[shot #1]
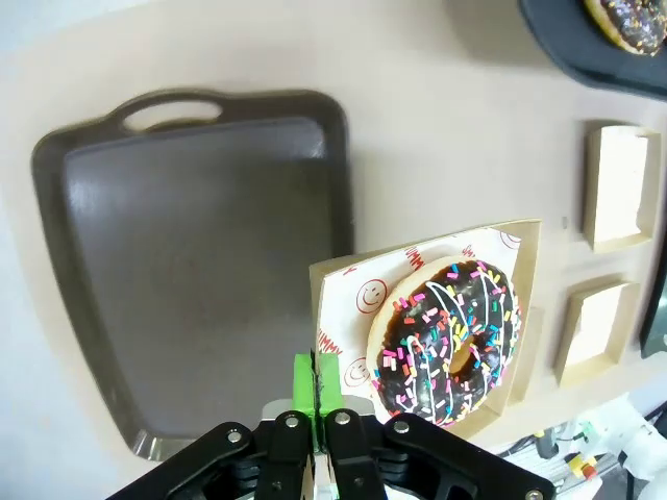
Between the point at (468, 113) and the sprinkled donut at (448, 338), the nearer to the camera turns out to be the sprinkled donut at (448, 338).
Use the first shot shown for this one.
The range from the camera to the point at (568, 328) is 41.5 cm.
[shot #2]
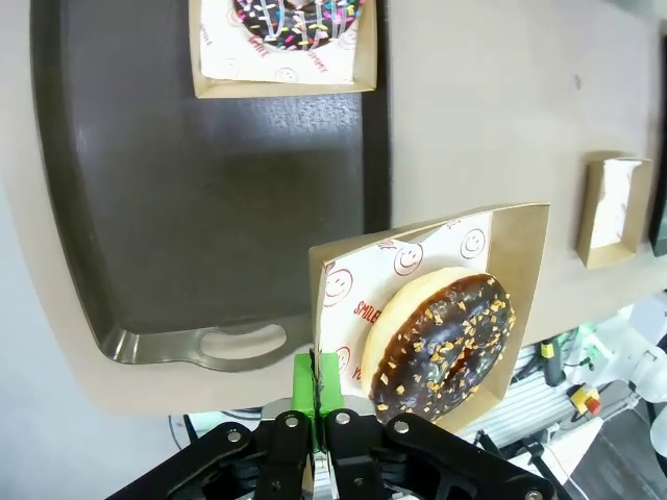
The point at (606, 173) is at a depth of 39.4 cm.
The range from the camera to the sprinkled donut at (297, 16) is 21.9 cm.
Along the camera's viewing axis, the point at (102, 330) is 32.3 cm out.
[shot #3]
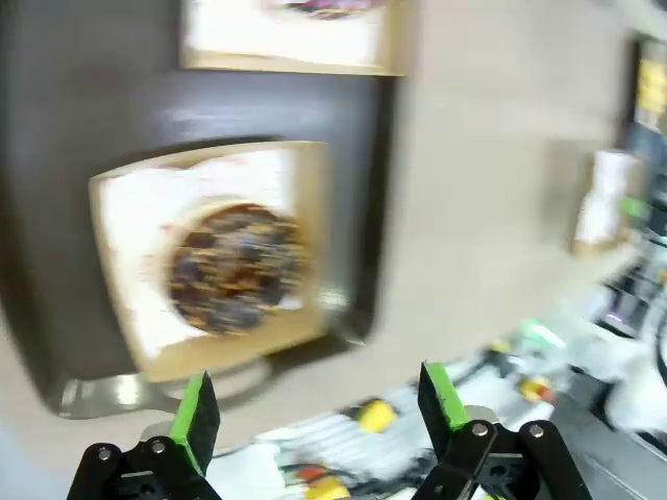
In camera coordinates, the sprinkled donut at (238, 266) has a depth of 23.7 cm.
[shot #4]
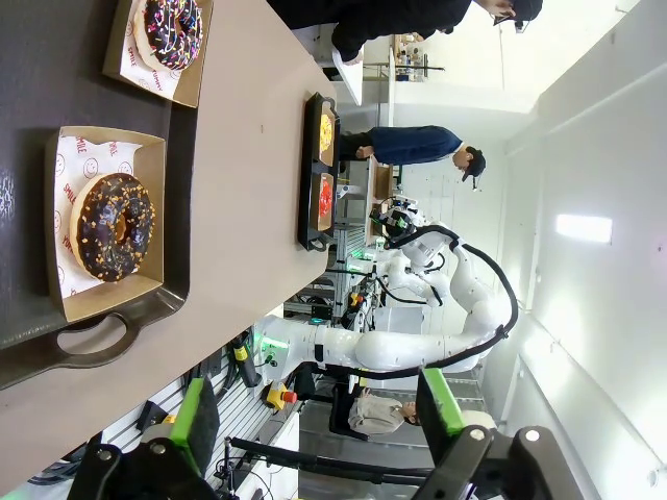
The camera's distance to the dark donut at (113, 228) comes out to 26.9 cm.
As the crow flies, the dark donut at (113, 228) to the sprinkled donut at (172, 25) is 20.3 cm.
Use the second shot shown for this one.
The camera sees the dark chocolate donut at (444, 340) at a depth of 16.0 cm.
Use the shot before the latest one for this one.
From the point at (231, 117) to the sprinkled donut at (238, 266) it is 9.7 cm.
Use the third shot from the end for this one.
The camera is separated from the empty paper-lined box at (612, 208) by 42.0 cm.
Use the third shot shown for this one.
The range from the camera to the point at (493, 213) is 39.1 cm.
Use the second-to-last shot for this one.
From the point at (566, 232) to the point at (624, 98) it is 28.3 cm.
